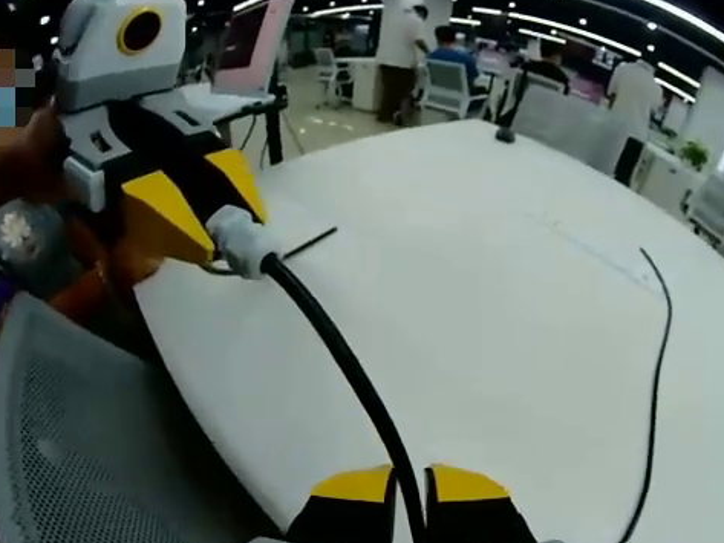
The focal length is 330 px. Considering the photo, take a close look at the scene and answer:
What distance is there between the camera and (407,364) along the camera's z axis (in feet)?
0.94

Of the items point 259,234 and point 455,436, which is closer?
point 259,234

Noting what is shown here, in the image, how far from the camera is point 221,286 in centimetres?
36.2

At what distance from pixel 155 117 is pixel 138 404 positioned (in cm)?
24.1

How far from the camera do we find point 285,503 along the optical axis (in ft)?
0.61

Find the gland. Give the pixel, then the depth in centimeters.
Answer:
(242, 240), 10.8 centimeters

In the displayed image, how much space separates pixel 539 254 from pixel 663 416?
0.960 ft

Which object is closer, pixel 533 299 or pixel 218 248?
pixel 218 248

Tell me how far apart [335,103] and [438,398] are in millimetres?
4532

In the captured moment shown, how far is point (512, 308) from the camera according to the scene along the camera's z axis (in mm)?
344

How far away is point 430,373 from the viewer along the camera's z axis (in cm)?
27.8

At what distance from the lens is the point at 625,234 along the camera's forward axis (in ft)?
1.70

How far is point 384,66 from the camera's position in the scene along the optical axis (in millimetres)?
3062

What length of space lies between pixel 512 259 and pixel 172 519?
481mm

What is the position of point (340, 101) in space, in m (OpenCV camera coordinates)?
(-0.346, -2.349, 4.033)

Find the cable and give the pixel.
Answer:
(349, 366)

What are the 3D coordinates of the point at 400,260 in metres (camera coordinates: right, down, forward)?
(0.047, -0.014, 0.402)

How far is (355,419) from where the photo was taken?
24.4 cm

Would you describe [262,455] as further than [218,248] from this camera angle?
Yes
